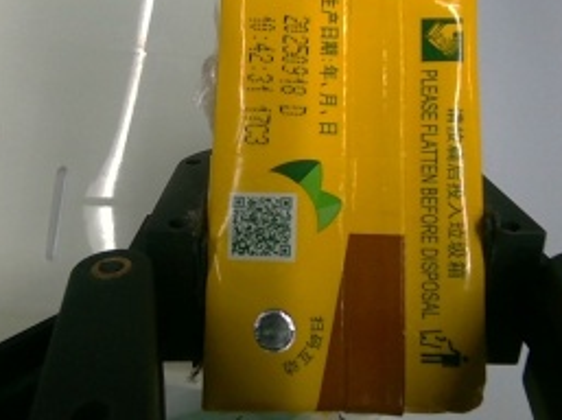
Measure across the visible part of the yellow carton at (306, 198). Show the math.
Physical size ≈ 4.3 cm
Opposite edges: (211, 197), (482, 201)
Size in the image = √((482 − 211)² + (201 − 197)²) = 271 px
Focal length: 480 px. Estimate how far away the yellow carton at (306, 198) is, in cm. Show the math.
Depth = focal length × physical size / size in the image = 480 × 4.3 / 271 = 7.6 cm
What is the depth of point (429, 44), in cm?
7.6
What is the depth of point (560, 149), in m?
0.179
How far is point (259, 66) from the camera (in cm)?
7.5
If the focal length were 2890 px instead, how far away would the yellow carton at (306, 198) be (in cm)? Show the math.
Depth = focal length × physical size / size in the image = 2890 × 4.3 / 271 = 45.9 cm
